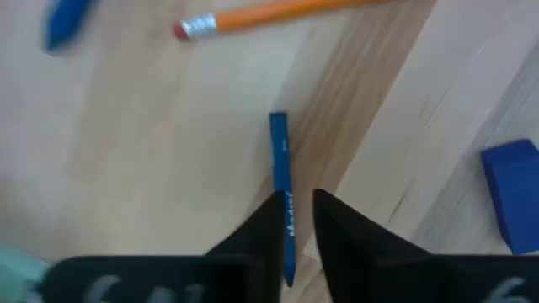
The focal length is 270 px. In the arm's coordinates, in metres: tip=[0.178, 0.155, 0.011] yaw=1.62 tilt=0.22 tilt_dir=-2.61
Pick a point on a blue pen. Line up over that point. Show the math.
Blue pen: pixel (278, 117)
Spot straight below the gripper: (298, 186)
Offset right in the picture ≈ -0.009 m
Offset up in the picture ≈ 0.034 m
Picture right, in the arm's axes = (cos(yaw), sin(yaw)) = (cos(1.62), sin(1.62)) = (-0.049, 0.999)
Picture up, in the arm's axes = (-sin(yaw), cos(yaw)) = (-0.999, -0.049)
Move = offset right × picture right + offset up × picture up = -0.009 × (-0.049, 0.999) + 0.034 × (-0.999, -0.049) = (-0.034, -0.011) m
Goal = tip + move = (0.178, 0.155) + (-0.034, -0.011) = (0.144, 0.144) m
Distance to move = √((-0.034)² + (-0.011)²) = 0.036 m
Lined up before moving (within 0.02 m)? 0.036 ≥ 0.02, so no
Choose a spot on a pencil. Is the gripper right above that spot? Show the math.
Pencil: pixel (208, 24)
Spot straight below the gripper: (298, 186)
Offset right in the picture ≈ -0.039 m
Offset up in the picture ≈ 0.074 m
Picture right, in the arm's axes = (cos(yaw), sin(yaw)) = (cos(1.62), sin(1.62)) = (-0.049, 0.999)
Picture up, in the arm's axes = (-sin(yaw), cos(yaw)) = (-0.999, -0.049)
Move = offset right × picture right + offset up × picture up = -0.039 × (-0.049, 0.999) + 0.074 × (-0.999, -0.049) = (-0.072, -0.043) m
Goal = tip + move = (0.178, 0.155) + (-0.072, -0.043) = (0.106, 0.112) m
Distance to move = √((-0.072)² + (-0.043)²) = 0.084 m
Lined up (within 0.02 m)? 0.084 ≥ 0.02, so no
